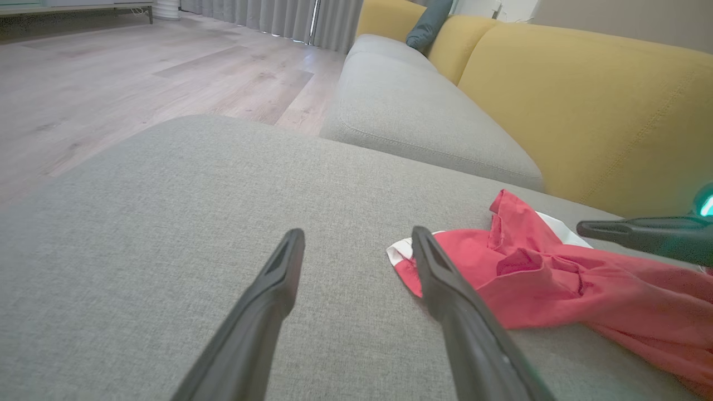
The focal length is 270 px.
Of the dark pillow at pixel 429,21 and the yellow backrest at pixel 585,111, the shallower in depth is the yellow backrest.
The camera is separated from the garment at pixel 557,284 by 20.9 cm.
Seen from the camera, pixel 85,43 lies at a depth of 155.6 cm.
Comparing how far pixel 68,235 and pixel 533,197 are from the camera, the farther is pixel 533,197.
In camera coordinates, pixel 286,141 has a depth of 38.1 cm.
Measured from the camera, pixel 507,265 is 22.8 cm away.
